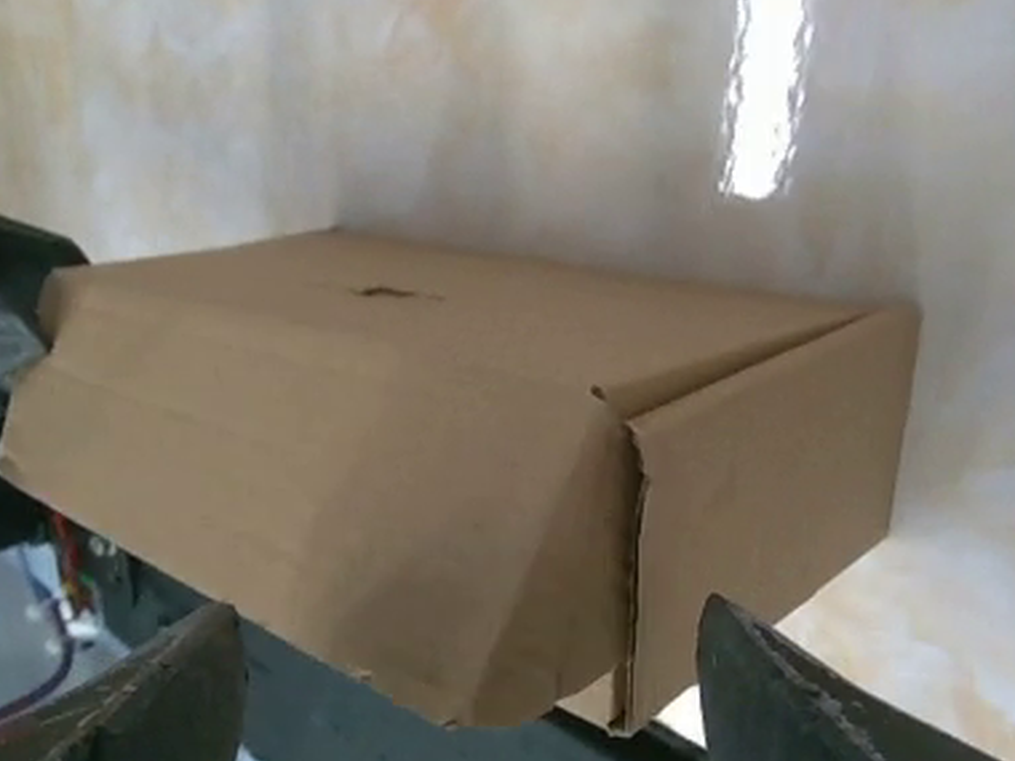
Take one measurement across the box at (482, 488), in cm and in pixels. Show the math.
Actual size: about 19.6 cm
Edge pixels: (7, 426), (875, 541)
Size in pixels = sqrt((875 - 7)^2 + (541 - 426)^2) = 876 px
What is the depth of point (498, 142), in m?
0.265
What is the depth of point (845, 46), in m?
0.197
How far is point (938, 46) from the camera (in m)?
0.185
